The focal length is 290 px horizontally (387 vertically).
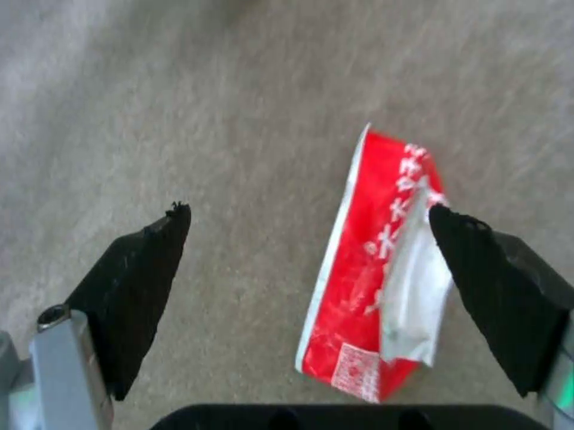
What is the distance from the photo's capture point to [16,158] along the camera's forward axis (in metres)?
0.361

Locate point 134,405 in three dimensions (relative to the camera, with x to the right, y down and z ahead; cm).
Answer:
(-13.7, 12.9, 26.0)

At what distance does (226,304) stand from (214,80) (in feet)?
0.611

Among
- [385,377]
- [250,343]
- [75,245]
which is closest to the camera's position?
[385,377]

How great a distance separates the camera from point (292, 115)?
0.963ft

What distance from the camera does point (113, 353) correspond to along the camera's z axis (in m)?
0.074

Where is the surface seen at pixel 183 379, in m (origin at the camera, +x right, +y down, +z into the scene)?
(-0.092, 0.109, 0.256)

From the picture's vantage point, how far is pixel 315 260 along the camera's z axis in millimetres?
255

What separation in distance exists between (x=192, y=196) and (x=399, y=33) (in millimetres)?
240

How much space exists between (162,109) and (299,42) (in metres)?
0.163

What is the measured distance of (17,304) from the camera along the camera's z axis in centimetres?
31.0

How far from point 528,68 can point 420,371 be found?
217mm

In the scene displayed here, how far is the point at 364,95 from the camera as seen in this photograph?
0.921 feet

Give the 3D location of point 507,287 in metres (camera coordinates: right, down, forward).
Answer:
(0.063, 0.016, 0.083)

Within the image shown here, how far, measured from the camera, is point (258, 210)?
278 millimetres

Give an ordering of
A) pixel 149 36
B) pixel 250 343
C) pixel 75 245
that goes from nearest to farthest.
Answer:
pixel 250 343, pixel 75 245, pixel 149 36

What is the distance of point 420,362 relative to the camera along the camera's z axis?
220 mm

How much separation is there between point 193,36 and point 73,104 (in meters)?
0.167

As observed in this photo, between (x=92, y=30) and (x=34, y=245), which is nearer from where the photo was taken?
(x=34, y=245)

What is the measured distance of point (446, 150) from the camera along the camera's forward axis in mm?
252

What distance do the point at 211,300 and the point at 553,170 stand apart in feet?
0.971

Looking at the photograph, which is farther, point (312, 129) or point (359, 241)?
point (312, 129)

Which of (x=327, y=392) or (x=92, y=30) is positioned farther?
(x=92, y=30)
